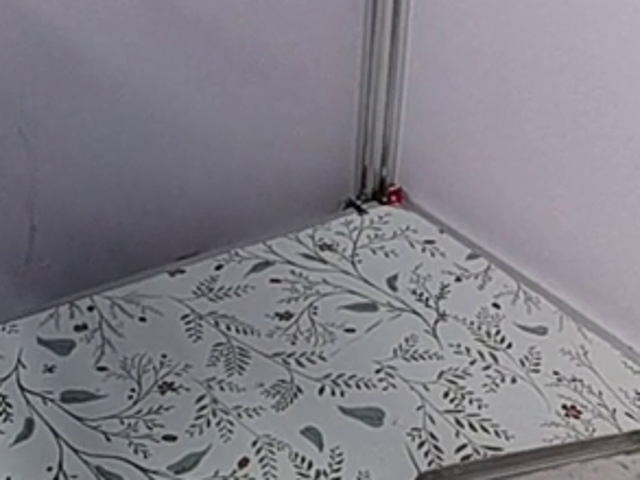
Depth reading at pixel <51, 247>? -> Roughly 610 mm
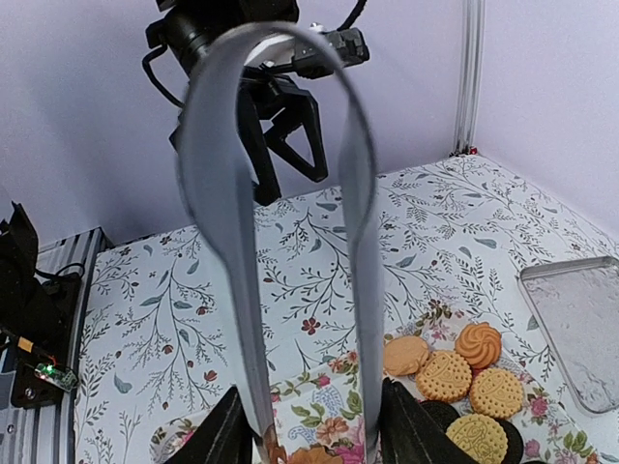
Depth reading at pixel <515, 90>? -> Roughly 486 mm
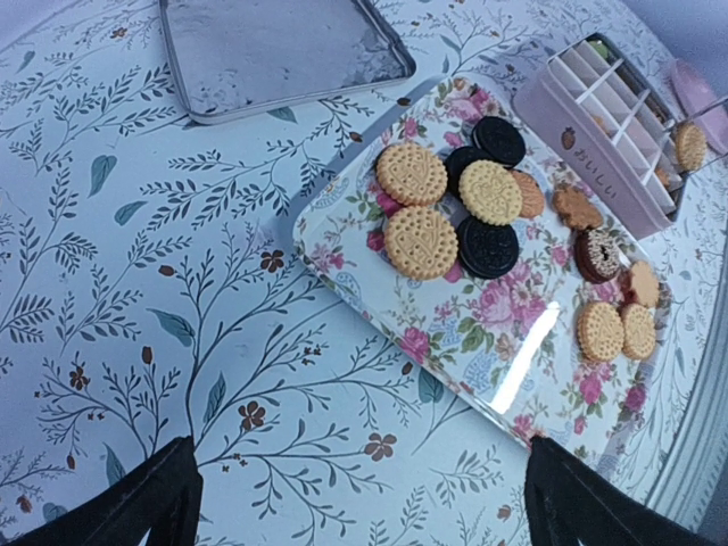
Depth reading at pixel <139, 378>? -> Roughly 188 mm
